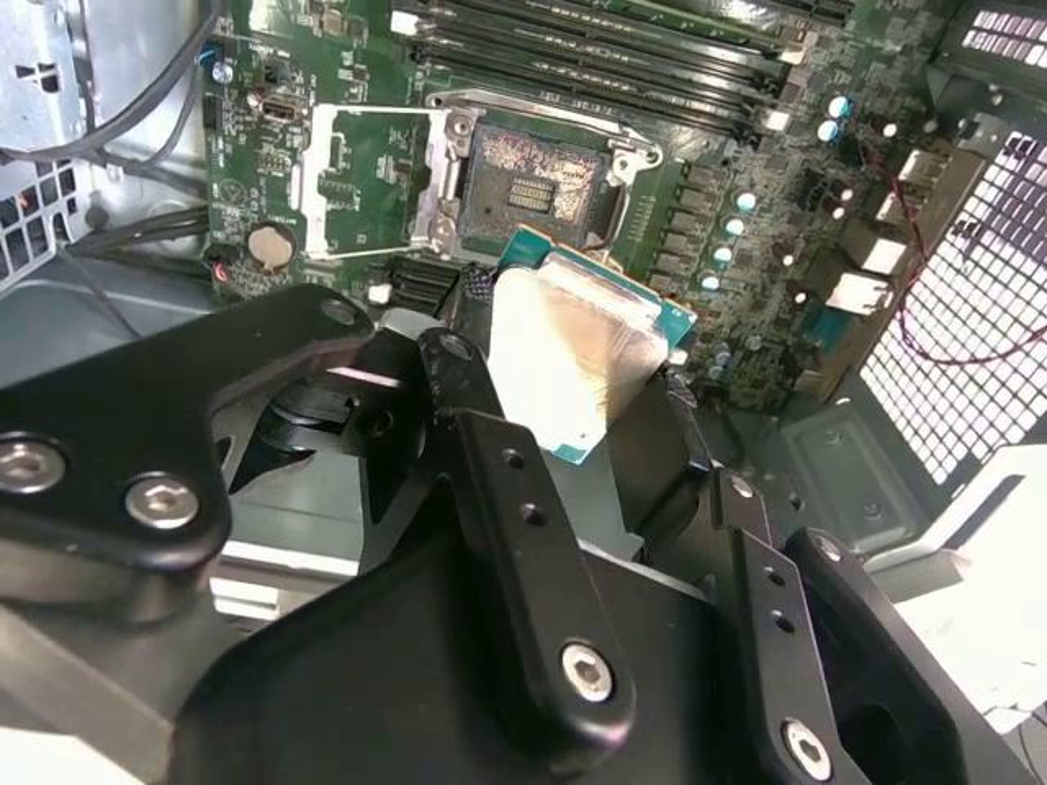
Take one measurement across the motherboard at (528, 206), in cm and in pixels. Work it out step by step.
Physical span ~ 30.0 cm
Opposite edges: (210, 206), (889, 206)
Span in pixels = 889 - 210 = 679 px
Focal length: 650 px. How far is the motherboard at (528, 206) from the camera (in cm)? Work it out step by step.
Distance from the camera = focal length * physical span / span in pixels = 650 * 30.0 / 679 = 28.7 cm
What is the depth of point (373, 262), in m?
0.310
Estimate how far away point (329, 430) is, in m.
0.107
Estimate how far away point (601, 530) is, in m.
0.265
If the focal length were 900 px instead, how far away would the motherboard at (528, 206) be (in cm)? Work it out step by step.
Distance from the camera = focal length * physical span / span in pixels = 900 * 30.0 / 679 = 39.8 cm
